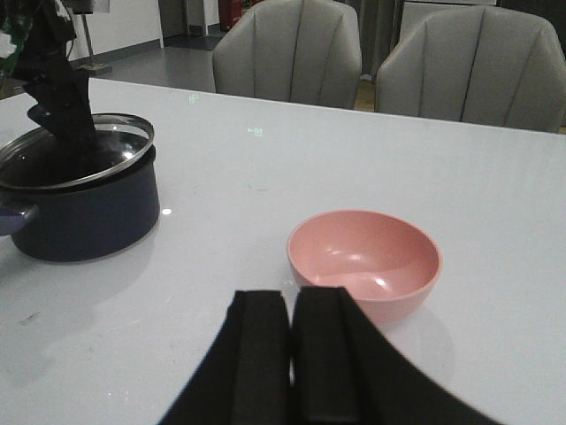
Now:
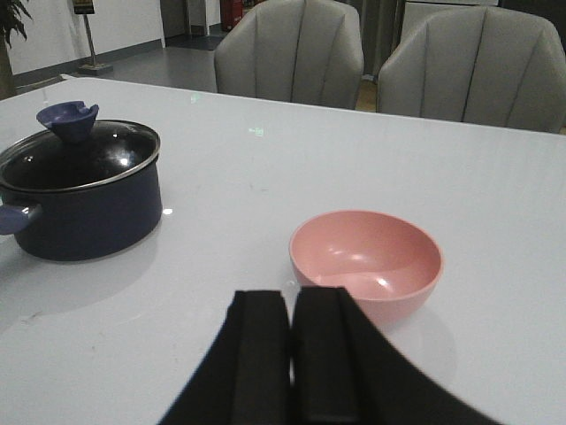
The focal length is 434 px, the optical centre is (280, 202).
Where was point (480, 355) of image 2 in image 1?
[479, 355]
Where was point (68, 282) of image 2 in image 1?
[65, 283]
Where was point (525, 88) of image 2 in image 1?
[524, 87]
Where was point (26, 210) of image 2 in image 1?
[22, 210]
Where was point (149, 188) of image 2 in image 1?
[146, 188]
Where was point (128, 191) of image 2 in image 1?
[126, 191]
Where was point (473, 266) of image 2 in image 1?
[472, 265]
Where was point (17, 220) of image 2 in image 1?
[14, 221]
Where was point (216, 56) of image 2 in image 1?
[214, 56]
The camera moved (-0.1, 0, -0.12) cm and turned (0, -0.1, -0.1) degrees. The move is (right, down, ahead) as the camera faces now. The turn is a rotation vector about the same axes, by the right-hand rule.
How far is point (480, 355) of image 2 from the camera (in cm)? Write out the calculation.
In image 1: (479, 355)
Lens distortion: small
With the camera's turn undone = (479, 355) rotated by (0, 0.1, 0.1) degrees = (480, 355)
Shift in x = 480 - 480 = 0 px, too small to triangulate
Estimated depth ≈ 36.1 cm
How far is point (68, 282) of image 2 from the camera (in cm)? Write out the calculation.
In image 1: (65, 283)
Lens distortion: small
With the camera's turn undone = (65, 283) rotated by (0, 0.1, 0.1) degrees = (66, 283)
Shift in x = 66 - 68 = -2 px, too small to triangulate
Estimated depth ≈ 43.2 cm
